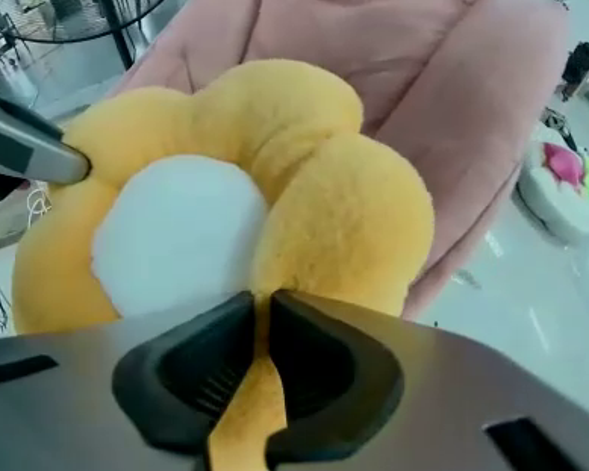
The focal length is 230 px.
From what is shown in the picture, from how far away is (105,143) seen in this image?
0.378 feet

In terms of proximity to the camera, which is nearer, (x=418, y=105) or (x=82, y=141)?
(x=82, y=141)

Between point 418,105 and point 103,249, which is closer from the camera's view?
point 103,249

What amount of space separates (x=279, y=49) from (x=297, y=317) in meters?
0.45

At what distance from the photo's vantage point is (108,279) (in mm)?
118

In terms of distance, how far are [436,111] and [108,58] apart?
185.8cm

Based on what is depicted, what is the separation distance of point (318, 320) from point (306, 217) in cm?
4.7

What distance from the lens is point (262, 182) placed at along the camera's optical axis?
5.19 inches

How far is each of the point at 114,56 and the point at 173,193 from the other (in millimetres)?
1758

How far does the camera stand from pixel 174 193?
0.12 m

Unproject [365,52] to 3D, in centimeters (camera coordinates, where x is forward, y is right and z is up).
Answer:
(26.0, 11.4, 25.8)

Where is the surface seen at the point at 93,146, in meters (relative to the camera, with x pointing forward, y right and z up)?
(0.111, -0.137, 0.054)

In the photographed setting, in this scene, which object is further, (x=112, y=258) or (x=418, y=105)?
(x=418, y=105)

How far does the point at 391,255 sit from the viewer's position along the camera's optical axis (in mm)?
113

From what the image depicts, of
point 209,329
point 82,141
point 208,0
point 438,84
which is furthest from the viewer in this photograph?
point 208,0

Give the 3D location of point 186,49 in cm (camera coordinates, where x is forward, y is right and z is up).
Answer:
(33.2, -21.7, 37.4)

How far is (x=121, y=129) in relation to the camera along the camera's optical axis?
119 millimetres

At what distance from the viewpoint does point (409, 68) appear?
0.25 m

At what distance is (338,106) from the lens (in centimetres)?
13.3

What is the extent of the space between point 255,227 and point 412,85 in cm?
29.1

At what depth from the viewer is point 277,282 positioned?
0.11 m

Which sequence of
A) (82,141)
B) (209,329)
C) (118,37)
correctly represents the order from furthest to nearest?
(118,37)
(82,141)
(209,329)

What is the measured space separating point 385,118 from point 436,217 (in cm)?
18.4
